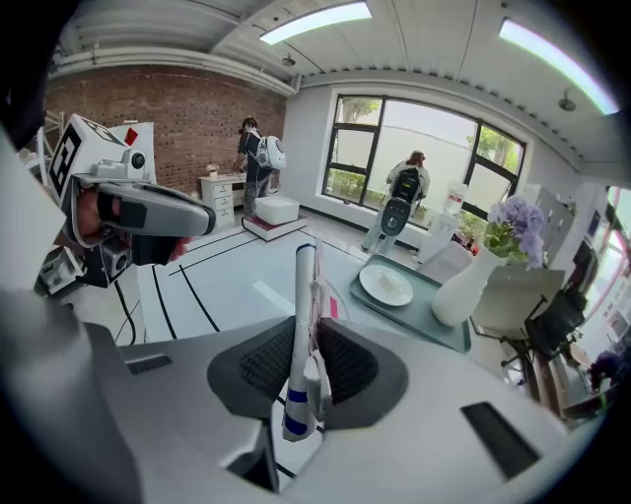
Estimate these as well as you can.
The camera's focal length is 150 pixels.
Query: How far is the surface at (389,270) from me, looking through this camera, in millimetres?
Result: 421 millimetres.
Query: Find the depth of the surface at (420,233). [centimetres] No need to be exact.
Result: Estimated at 224 centimetres.
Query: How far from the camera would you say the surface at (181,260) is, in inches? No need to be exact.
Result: I'd say 14 inches.
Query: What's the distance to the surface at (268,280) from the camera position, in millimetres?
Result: The depth is 354 millimetres.
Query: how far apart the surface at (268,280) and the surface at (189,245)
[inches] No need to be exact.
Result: Straight line: 12 inches.
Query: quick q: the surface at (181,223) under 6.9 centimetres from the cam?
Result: no
